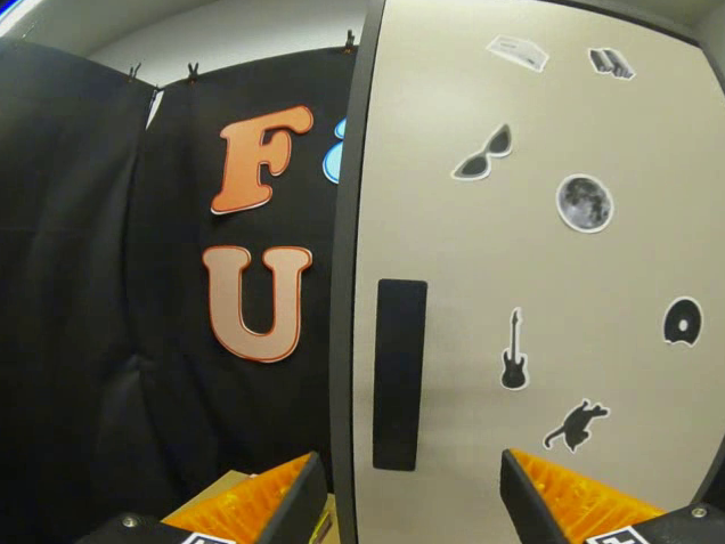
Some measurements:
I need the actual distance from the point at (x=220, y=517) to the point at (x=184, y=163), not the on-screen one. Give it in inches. 43.1 in.
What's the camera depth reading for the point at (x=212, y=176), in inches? 37.5 in.
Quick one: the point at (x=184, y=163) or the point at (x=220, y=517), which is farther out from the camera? The point at (x=184, y=163).
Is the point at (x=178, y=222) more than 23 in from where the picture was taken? Yes.
